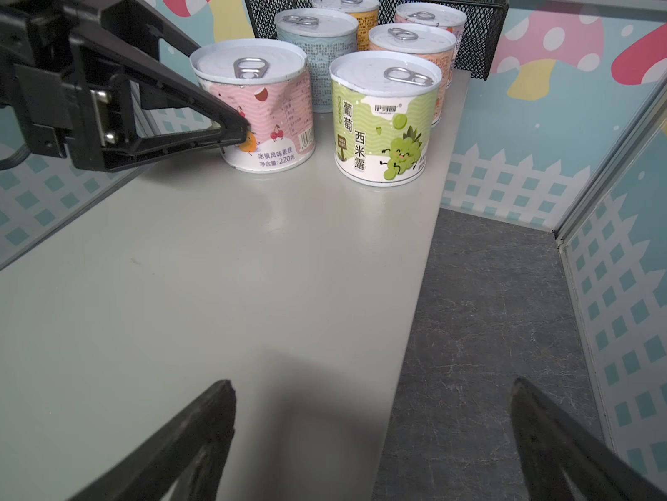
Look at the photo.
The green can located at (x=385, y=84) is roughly 2.6 inches across.
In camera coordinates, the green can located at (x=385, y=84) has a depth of 7.0 inches.
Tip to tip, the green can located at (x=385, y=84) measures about 3.7 inches.
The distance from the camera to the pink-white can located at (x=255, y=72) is 7.0 inches.
